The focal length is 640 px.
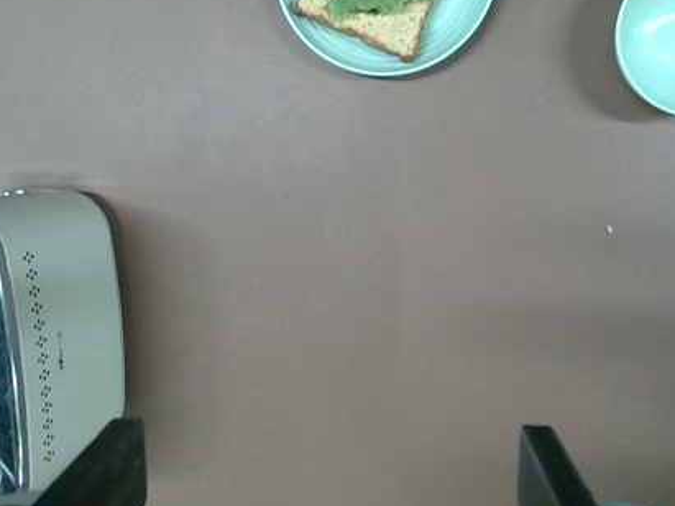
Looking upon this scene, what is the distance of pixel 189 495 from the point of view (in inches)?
26.26

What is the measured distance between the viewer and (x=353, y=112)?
23.06 inches

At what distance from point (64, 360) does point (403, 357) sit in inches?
11.66

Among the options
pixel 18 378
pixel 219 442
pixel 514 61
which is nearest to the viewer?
pixel 18 378

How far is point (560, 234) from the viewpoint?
574 mm

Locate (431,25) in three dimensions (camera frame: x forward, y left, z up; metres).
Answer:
(0.554, -0.084, 0.203)

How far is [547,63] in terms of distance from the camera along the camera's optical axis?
1.816 ft

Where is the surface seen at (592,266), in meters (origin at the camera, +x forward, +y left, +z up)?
(0.575, -0.234, -0.013)

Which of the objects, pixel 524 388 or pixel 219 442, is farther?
pixel 219 442

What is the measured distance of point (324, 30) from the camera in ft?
1.858

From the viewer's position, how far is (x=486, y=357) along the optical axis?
601 mm

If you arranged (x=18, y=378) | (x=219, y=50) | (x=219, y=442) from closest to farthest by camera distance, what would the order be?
(x=18, y=378)
(x=219, y=50)
(x=219, y=442)

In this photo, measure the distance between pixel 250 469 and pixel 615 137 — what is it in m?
0.474

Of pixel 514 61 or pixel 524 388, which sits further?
pixel 524 388

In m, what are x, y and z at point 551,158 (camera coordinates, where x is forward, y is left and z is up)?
(0.566, -0.194, 0.086)

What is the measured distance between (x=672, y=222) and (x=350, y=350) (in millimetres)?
320

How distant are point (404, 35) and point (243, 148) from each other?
18.3 centimetres

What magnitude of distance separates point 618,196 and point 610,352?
0.477 feet

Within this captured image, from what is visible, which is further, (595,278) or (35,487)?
(595,278)

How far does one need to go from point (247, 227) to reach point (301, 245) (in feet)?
0.181

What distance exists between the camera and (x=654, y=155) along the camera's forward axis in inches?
21.71

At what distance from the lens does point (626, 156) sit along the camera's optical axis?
555 mm

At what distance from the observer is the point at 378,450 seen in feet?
2.068
